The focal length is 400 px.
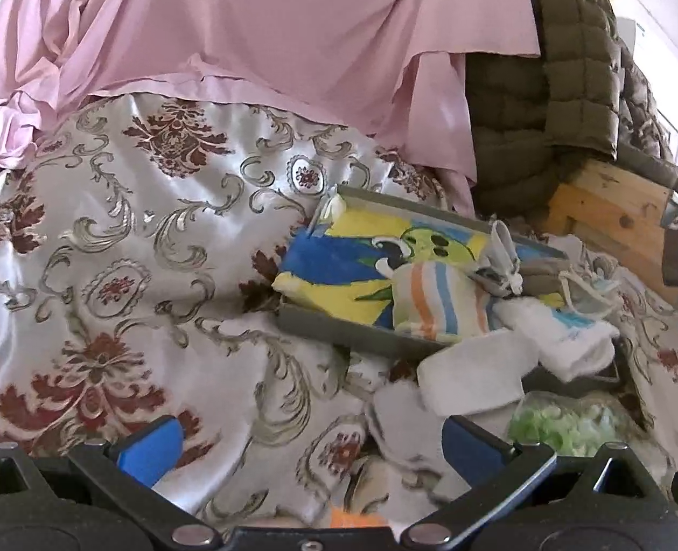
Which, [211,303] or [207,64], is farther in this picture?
[207,64]

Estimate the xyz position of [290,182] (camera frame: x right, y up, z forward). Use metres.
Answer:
(-0.063, 0.125, 0.527)

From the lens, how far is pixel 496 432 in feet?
0.909

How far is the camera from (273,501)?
7.36 inches

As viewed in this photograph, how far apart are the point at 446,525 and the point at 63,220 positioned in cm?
44.0

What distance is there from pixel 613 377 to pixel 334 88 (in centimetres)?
81.4

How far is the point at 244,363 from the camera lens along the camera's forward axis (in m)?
0.299

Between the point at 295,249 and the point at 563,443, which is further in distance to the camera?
the point at 295,249

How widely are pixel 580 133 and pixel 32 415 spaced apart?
77.9cm

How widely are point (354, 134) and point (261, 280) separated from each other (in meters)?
0.355

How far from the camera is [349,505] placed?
0.208 m

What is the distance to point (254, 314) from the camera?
1.256 feet

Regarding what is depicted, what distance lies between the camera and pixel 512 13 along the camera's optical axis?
2.029 feet

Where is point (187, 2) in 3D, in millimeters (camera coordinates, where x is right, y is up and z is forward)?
(-311, 610, 687)

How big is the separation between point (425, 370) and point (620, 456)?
24.5cm

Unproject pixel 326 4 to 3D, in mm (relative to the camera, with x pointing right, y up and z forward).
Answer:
(-18, 654, 807)

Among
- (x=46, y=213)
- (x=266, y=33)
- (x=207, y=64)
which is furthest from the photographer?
(x=266, y=33)

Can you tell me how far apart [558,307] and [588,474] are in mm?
330

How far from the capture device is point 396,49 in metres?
0.823

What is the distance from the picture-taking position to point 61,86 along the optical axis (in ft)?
1.968

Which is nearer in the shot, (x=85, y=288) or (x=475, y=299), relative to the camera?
(x=85, y=288)

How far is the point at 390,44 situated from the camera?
838mm

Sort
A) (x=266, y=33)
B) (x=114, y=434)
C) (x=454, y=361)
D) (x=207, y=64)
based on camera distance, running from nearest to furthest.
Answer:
(x=114, y=434), (x=454, y=361), (x=207, y=64), (x=266, y=33)
